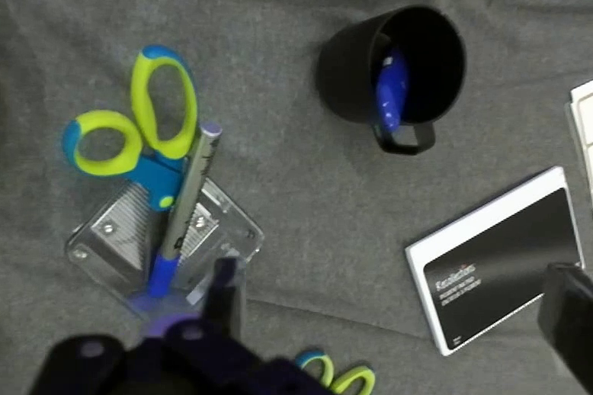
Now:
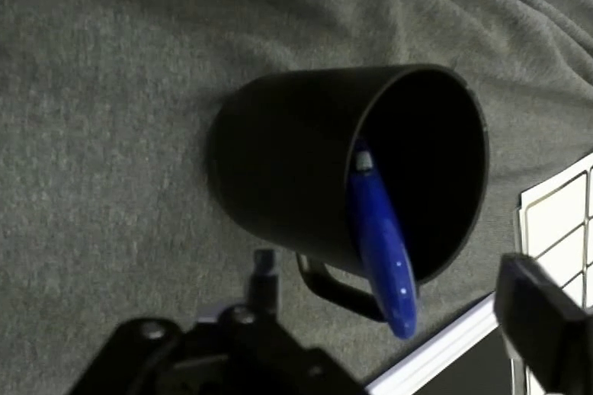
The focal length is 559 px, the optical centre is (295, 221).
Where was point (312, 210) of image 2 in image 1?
[359, 90]
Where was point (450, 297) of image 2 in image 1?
[509, 170]
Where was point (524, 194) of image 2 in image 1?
[573, 91]
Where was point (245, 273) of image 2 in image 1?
[348, 148]
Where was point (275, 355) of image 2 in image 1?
on the gripper
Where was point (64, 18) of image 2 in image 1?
[238, 15]
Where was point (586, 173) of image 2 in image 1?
out of view
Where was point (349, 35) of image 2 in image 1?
out of view
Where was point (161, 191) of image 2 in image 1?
[294, 101]
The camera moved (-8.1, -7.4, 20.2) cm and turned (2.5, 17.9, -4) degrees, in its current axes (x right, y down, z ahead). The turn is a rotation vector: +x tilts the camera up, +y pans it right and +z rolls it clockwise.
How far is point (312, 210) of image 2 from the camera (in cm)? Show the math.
In image 1: (359, 90)
Lens distortion: small
With the camera's turn undone = (359, 90) rotated by (-2.5, -17.9, 4) degrees = (191, 113)
Shift in x = 191 − 312 = -121 px
Pixels from centre = 191 − 295 = -104 px
Depth = (focal length × move right − pixels from centre × move ahead) / shift = (559 × (-8.1) − (-104) × 20.2) / (-121) = (-4527.9 − (-2100.8)) / (-121) = -2427.1 / (-121) = 20.1 cm
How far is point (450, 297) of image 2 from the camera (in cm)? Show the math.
In image 1: (509, 170)
Lens distortion: small
With the camera's turn undone = (509, 170) rotated by (-2.5, -17.9, 4) degrees = (327, 205)
Shift in x = 327 − 450 = -123 px
Pixels from centre = 327 − 295 = 32 px
Depth = (focal length × move right − pixels from centre × move ahead) / shift = (559 × (-8.1) − 32 × 20.2) / (-123) = (-4527.9 − 646.4) / (-123) = -5174.3 / (-123) = 42.1 cm
